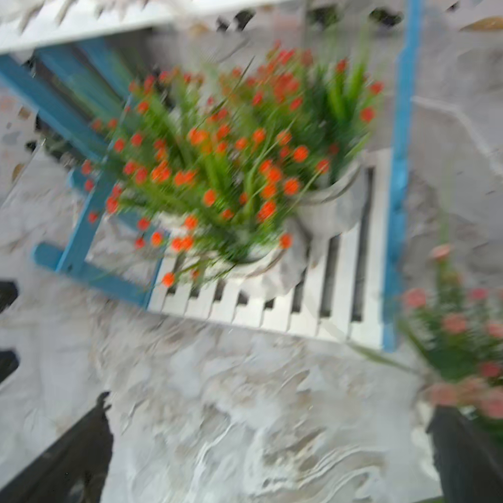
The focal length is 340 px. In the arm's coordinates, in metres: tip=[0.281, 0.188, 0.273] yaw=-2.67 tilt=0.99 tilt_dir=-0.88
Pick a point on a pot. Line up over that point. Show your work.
Pot: pixel (332, 207)
Going straight down, the gripper lands at: (360, 427)
Error right in the image ≈ 0.000 m
Error up in the image ≈ 0.176 m
Image right, in the arm's axes = (cos(yaw), sin(yaw)) = (cos(-2.67), sin(-2.67)) = (-0.891, -0.454)
Image up, in the arm's axes = (-sin(yaw), cos(yaw)) = (0.454, -0.891)
Move = error right × image right + error up × image up = 0.000 × (-0.891, -0.454) + 0.176 × (0.454, -0.891) = (0.080, -0.157) m
New position = tip + move = (0.281, 0.188) + (0.080, -0.157) = (0.361, 0.031) m
Distance to move = √(0.080² + (-0.157)²) = 0.176 m
Already lined up (within 0.02 m)? 0.176 ≥ 0.02, so no
